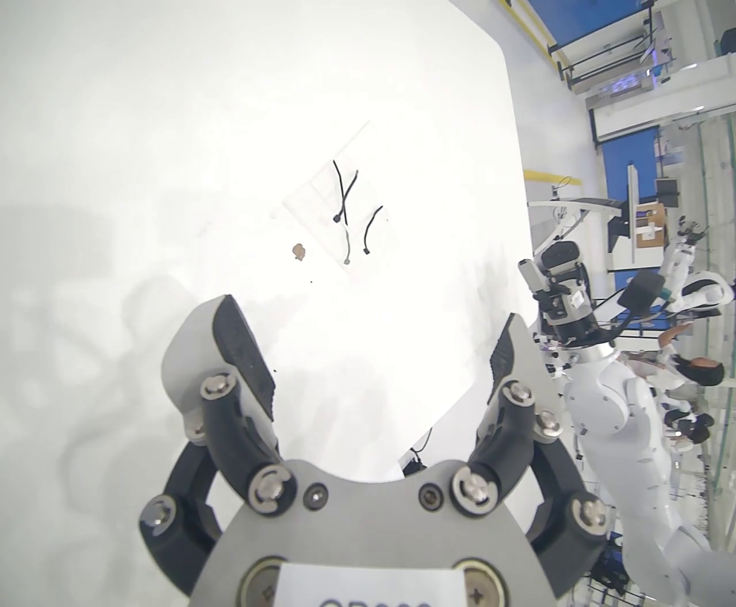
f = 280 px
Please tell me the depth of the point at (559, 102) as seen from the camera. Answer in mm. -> Approximately 3115 millimeters.
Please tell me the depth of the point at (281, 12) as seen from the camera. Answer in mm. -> Approximately 216 millimeters.
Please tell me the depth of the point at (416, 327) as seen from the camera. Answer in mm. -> Approximately 331 millimeters.
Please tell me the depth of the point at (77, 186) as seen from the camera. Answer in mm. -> Approximately 136 millimeters.
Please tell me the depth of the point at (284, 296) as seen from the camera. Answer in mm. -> Approximately 221 millimeters.
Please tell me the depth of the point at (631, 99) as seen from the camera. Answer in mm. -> Approximately 3342 millimeters.
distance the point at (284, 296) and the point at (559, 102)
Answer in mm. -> Approximately 4410 millimeters.
